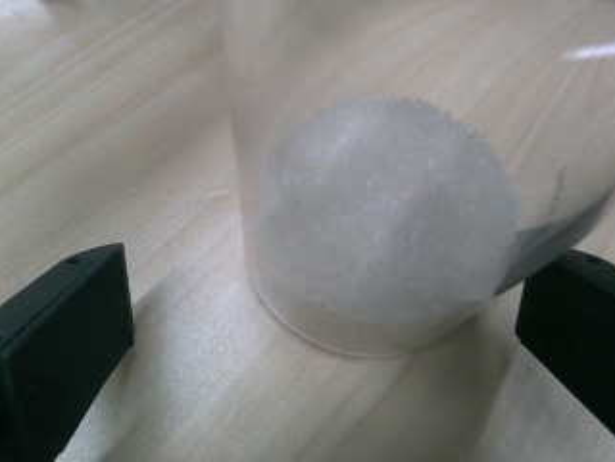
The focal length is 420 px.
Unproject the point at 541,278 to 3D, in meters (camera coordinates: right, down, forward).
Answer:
(0.051, 0.010, 0.093)

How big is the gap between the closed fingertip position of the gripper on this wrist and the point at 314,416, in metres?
0.045

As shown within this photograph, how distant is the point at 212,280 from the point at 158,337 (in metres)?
0.024

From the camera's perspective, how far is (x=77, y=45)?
0.173 metres

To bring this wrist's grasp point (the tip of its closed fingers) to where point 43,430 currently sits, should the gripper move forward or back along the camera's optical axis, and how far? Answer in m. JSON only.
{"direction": "back", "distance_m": 0.051}

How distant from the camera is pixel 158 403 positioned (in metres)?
0.116

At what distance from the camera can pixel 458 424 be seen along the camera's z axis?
121 millimetres

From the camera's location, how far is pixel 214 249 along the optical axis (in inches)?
5.36

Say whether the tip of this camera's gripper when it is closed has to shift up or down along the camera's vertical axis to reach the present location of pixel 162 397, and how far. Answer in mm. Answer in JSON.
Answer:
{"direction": "down", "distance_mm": 40}

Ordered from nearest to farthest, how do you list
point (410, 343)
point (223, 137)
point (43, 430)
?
point (43, 430) < point (410, 343) < point (223, 137)

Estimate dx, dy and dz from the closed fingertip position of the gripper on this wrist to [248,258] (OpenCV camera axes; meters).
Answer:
(-0.020, 0.001, 0.007)

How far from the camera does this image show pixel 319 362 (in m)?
0.124

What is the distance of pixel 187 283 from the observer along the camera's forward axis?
13.3 centimetres

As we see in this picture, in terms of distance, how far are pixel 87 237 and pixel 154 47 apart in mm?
93

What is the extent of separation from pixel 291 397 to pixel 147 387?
0.042 metres

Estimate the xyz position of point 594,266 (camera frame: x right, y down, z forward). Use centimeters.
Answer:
(5.7, 0.7, 8.6)

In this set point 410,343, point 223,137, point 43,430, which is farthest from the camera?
point 223,137

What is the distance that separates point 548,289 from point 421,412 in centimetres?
5.3

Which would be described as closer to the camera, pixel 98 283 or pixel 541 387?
pixel 98 283

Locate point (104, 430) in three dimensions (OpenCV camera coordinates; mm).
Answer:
(-56, 55, 111)

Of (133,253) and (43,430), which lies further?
(133,253)

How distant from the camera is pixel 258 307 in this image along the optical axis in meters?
0.118

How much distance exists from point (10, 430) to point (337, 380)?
0.279ft

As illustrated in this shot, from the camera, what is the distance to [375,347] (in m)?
0.107

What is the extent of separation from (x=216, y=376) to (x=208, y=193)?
0.202ft

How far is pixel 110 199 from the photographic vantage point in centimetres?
14.3

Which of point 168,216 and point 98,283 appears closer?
point 98,283
